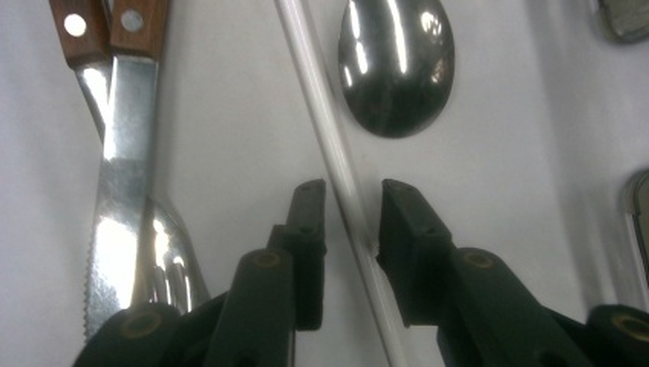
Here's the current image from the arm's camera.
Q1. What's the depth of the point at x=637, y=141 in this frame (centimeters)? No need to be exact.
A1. Looks like 12 cm.

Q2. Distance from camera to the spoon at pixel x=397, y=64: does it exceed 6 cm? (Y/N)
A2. Y

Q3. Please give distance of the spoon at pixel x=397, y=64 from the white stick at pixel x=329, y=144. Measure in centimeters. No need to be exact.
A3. It comes to 3 cm.

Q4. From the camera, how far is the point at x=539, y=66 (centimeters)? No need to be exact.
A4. The point at x=539, y=66 sits about 11 cm away.

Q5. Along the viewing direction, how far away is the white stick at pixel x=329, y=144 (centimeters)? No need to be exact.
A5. Looks like 11 cm.

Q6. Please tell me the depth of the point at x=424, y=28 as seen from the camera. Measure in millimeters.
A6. It's roughly 102 mm from the lens.

